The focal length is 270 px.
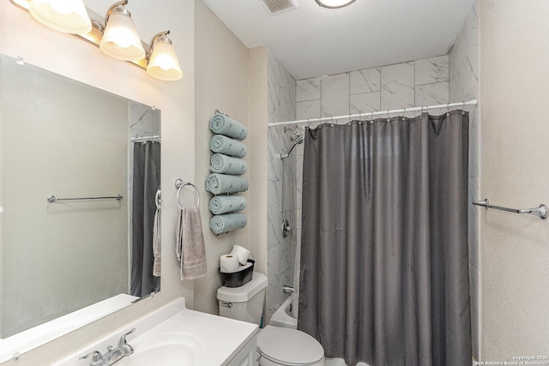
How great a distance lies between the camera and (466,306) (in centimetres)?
158

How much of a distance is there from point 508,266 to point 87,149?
6.00 feet

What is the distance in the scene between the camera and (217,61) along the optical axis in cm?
183

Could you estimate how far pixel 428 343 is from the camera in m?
1.65

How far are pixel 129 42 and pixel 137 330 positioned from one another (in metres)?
1.15

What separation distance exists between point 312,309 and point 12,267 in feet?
5.76

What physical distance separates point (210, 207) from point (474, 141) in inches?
67.5

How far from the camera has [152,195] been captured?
1244 mm

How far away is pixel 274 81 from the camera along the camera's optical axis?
92.0 inches

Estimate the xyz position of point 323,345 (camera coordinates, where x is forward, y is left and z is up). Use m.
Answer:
(1.92, -0.36, -1.17)

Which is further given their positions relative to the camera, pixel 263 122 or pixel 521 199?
pixel 263 122

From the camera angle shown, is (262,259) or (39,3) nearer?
(39,3)

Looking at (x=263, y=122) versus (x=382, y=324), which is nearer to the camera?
(x=382, y=324)

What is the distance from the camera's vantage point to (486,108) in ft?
4.78

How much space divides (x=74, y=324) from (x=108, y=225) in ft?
1.17

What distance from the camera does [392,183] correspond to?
180 cm

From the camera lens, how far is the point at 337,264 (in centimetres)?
195

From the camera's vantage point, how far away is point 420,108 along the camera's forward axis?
1.75m

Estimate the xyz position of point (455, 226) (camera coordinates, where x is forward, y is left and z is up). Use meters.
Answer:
(1.62, -1.10, -0.27)

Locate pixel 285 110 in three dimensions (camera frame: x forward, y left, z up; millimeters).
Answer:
(2555, -103, 700)

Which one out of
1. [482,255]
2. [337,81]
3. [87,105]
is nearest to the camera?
[87,105]

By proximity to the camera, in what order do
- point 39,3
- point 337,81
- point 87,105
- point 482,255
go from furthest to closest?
point 337,81, point 482,255, point 87,105, point 39,3

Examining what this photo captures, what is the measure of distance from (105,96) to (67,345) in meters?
0.91
